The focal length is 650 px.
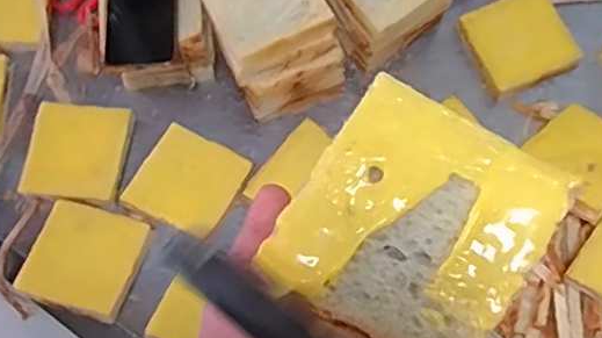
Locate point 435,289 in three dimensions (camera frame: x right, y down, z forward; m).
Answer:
(0.058, 0.052, 0.279)

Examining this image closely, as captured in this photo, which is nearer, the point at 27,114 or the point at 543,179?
the point at 543,179

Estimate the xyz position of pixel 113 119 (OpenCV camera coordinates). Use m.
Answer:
(-0.210, -0.055, 0.726)

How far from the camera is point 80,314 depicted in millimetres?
650

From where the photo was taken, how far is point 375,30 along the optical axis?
686 millimetres

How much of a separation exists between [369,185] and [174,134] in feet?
1.522

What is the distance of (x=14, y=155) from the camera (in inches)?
29.08

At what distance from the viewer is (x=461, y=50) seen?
0.788 metres

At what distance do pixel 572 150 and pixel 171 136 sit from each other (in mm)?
430

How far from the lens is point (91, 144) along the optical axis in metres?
0.717

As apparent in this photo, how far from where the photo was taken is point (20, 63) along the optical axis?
2.534ft

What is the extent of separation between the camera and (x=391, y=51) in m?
0.769

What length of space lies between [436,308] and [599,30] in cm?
63.4

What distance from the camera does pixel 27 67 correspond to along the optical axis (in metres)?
0.771

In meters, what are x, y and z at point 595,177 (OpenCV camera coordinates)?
(0.295, 0.008, 0.651)

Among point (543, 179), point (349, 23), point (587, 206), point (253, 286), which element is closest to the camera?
point (253, 286)

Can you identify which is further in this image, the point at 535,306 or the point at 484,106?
the point at 484,106

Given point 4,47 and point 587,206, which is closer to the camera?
point 587,206

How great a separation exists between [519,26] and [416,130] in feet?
1.690

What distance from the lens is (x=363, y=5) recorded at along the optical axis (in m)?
0.693

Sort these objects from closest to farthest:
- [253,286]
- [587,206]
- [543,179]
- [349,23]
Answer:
[253,286] < [543,179] < [587,206] < [349,23]

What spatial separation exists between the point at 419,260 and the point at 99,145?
0.518 metres

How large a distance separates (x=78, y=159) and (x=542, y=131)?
20.07 inches
